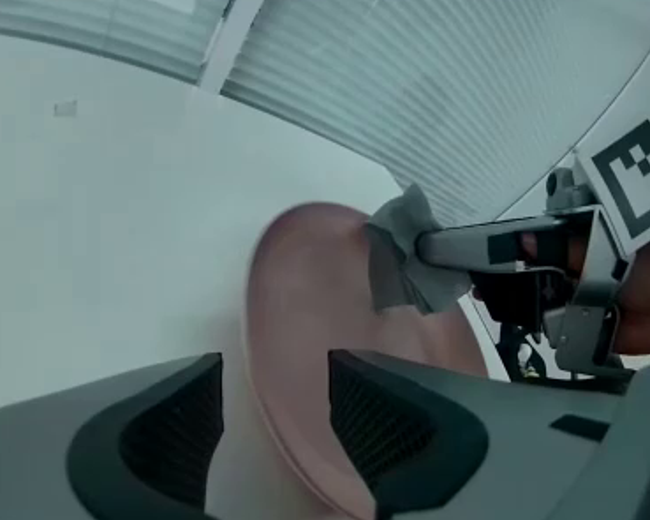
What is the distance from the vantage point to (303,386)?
0.160 m

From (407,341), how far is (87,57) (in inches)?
18.94

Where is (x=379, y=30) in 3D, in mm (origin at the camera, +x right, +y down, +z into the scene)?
(100, -344, 325)

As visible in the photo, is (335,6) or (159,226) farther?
(335,6)

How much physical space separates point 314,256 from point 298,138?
0.233m

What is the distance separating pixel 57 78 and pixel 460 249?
1.316ft

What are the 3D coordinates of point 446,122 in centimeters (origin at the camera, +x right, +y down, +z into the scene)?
(27.1, -28.5, 51.9)

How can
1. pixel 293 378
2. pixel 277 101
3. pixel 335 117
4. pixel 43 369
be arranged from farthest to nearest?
pixel 335 117 → pixel 277 101 → pixel 293 378 → pixel 43 369

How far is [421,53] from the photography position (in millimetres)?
375

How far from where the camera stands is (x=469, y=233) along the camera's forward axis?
0.600ft

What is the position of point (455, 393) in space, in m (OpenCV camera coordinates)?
(0.032, 0.032, 0.061)

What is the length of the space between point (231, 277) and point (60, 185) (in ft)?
0.448

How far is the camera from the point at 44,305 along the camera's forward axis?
0.089m

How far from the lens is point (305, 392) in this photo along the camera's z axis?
158 mm

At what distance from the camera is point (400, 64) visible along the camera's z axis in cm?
38.2

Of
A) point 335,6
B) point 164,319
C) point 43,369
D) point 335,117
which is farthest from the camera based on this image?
point 335,117

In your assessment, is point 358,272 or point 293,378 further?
point 358,272

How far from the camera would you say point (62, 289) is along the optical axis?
3.89 inches

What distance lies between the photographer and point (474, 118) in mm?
531

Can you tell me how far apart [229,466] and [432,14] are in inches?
22.68

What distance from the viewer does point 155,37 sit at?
0.229 metres

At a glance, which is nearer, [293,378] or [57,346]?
[57,346]

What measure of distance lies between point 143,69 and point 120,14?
8.2 centimetres
